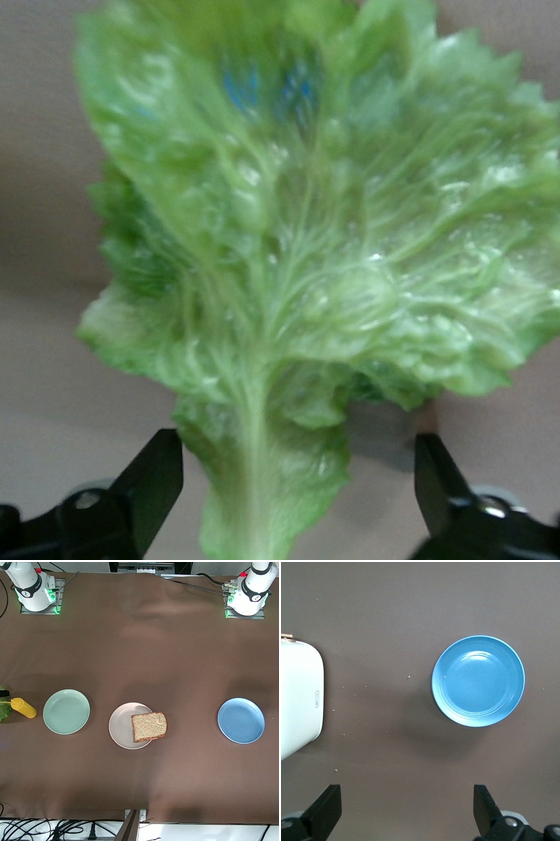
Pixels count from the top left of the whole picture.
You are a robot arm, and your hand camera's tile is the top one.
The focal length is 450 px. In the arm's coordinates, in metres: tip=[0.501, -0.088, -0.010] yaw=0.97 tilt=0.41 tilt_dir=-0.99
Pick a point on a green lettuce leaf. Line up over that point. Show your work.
Green lettuce leaf: at (329, 255)
Spot straight below the gripper: (302, 446)
Offset right in the image ≈ 0.015 m
Offset up in the image ≈ 0.089 m
Image right, in the arm's axes = (cos(yaw), sin(yaw)) = (cos(0.97), sin(0.97)) = (0.565, 0.825)
Image up, in the arm's axes = (-sin(yaw), cos(yaw)) = (-0.825, 0.565)
Move = offset right × image right + offset up × image up = 0.015 × (0.565, 0.825) + 0.089 × (-0.825, 0.565) = (-0.065, 0.063) m
Target = tip + move = (0.501, -0.088) + (-0.065, 0.063) = (0.436, -0.025) m
Distance to move = √((-0.065)² + 0.063²) = 0.091 m
Lined up before the move (within 0.02 m)? 0.091 ≥ 0.02, so no
